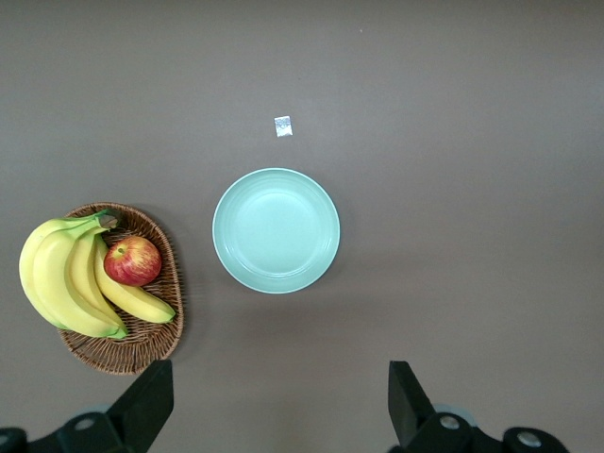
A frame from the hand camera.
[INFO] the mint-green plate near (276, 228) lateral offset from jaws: left 4 cm
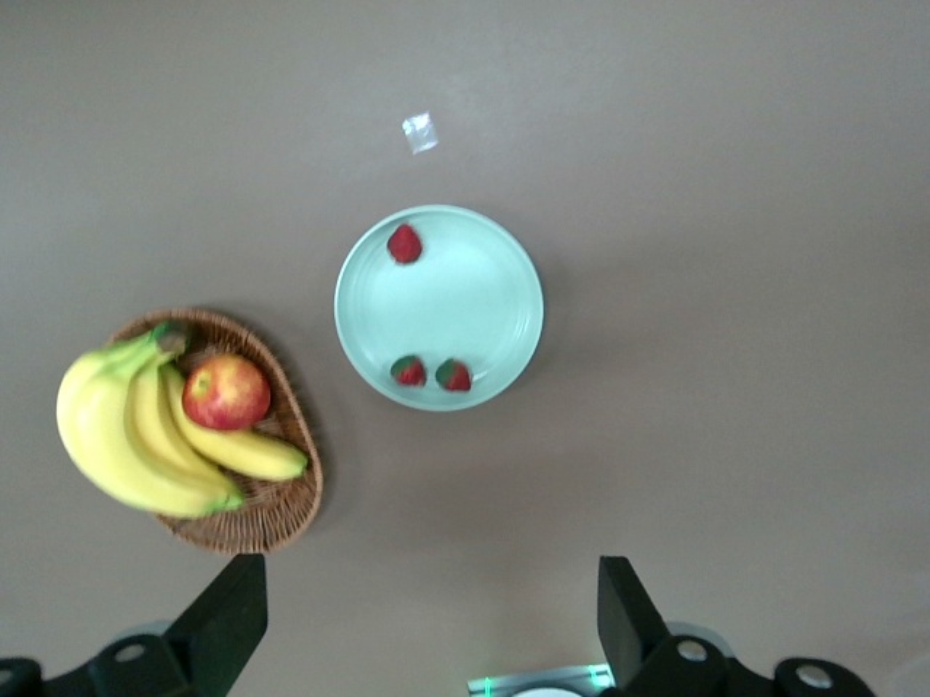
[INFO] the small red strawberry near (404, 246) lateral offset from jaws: left 5 cm
